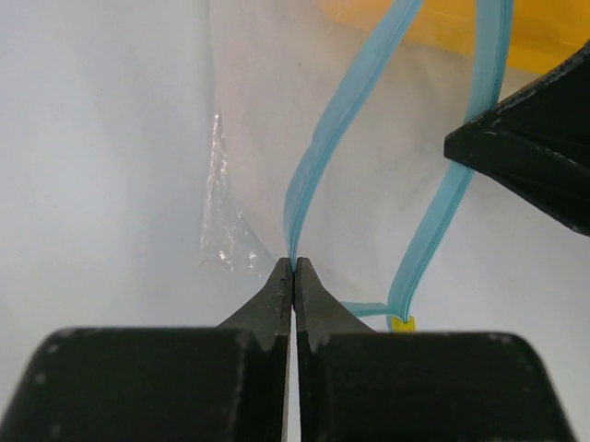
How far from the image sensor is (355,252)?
25.4cm

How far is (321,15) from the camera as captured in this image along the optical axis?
10.20 inches

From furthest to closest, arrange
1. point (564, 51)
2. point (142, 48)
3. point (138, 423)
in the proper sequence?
point (142, 48) > point (564, 51) > point (138, 423)

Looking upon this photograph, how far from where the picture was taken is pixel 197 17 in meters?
0.27

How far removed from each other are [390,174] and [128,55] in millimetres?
213

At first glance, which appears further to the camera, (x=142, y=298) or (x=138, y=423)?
(x=142, y=298)

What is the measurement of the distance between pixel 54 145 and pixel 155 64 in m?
0.10

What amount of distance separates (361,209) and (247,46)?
14.4cm

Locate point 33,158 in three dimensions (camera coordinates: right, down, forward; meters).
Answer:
(-0.201, -0.044, 0.276)

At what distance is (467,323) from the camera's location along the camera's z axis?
24.6 cm

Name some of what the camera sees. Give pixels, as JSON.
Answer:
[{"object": "zipper", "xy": [344, 111]}]

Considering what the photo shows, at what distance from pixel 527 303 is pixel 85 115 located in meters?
0.35

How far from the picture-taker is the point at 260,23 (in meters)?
0.26

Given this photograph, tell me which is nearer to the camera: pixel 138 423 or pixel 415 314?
pixel 138 423

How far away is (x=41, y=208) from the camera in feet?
0.90

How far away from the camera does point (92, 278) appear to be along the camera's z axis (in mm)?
271

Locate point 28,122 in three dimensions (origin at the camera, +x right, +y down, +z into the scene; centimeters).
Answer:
(-20.5, -7.1, 27.7)

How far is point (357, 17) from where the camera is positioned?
0.840 feet
